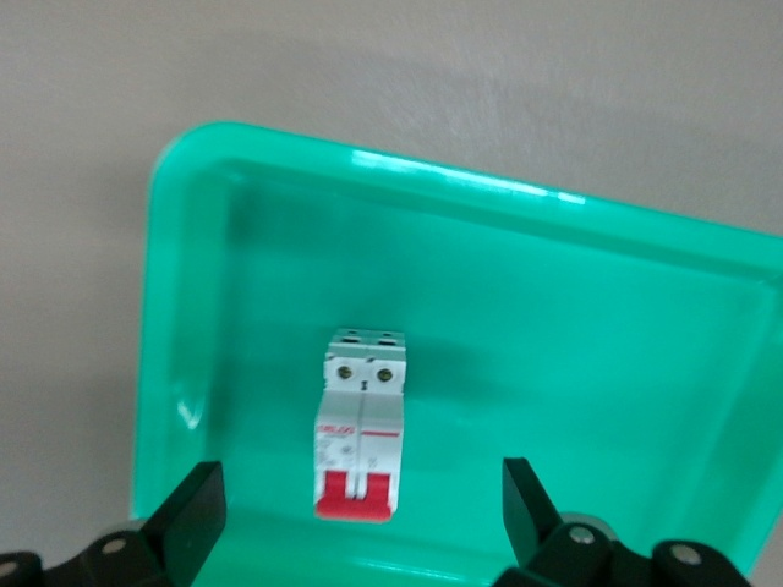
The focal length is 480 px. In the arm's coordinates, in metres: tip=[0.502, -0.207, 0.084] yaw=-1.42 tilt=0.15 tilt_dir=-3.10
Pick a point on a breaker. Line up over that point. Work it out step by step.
Breaker: pixel (360, 412)
Where the gripper would land: (368, 423)
Gap right in the picture ≈ -0.004 m
Gap up in the picture ≈ 0.002 m
Picture right, in the arm's axes = (cos(yaw), sin(yaw)) = (cos(-1.42), sin(-1.42)) = (0.150, -0.989)
Picture up, in the arm's axes = (-sin(yaw), cos(yaw)) = (0.989, 0.150)
Move = gap right × picture right + gap up × picture up = -0.004 × (0.150, -0.989) + 0.002 × (0.989, 0.150) = (0.001, 0.004) m
New position = tip + move = (0.502, -0.207) + (0.001, 0.004) = (0.503, -0.203) m
Length of the move = √(0.001² + 0.004²) = 0.004 m
Lined up to begin with (within 0.02 m)? 0.004 < 0.02, so yes
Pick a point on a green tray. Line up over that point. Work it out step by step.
Green tray: pixel (596, 339)
Where the gripper would land: (368, 423)
Gap right in the picture ≈ 0.116 m
Gap up in the picture ≈ 0.013 m
Picture right, in the arm's axes = (cos(yaw), sin(yaw)) = (cos(-1.42), sin(-1.42)) = (0.150, -0.989)
Picture up, in the arm's axes = (-sin(yaw), cos(yaw)) = (0.989, 0.150)
Move = gap right × picture right + gap up × picture up = 0.116 × (0.150, -0.989) + 0.013 × (0.989, 0.150) = (0.030, -0.113) m
New position = tip + move = (0.502, -0.207) + (0.030, -0.113) = (0.532, -0.320) m
Length of the move = √(0.030² + (-0.113)²) = 0.117 m
Lined up to begin with (within 0.02 m)? 0.117 ≥ 0.02, so no
